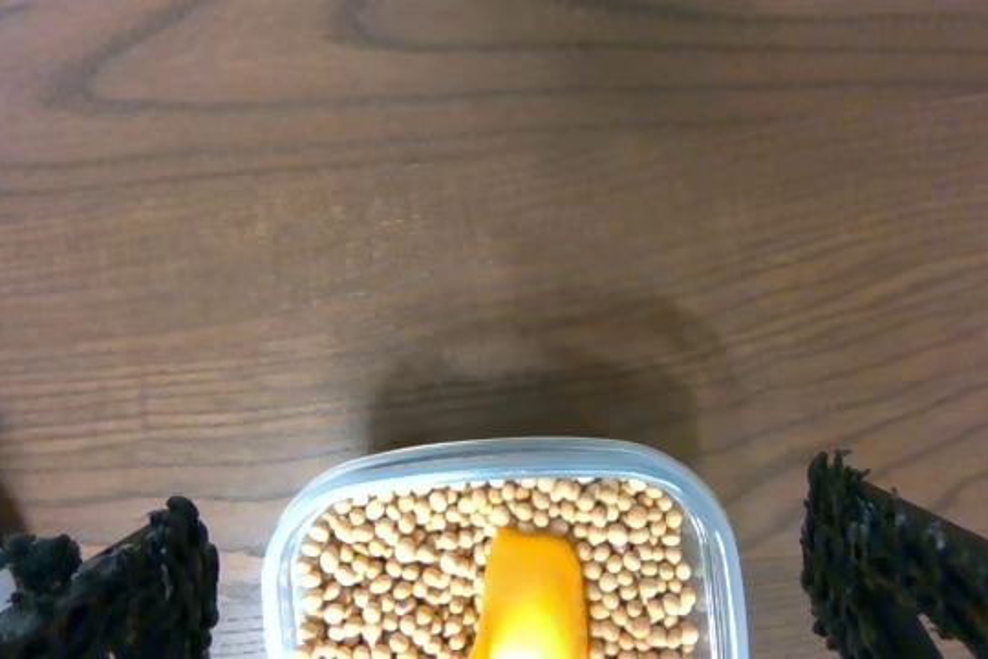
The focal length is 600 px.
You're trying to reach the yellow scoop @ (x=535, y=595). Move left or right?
right

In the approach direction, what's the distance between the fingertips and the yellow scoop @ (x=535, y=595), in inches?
2.6 in

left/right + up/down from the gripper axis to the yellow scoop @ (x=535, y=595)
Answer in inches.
0.6 in to the right; 3.4 in down

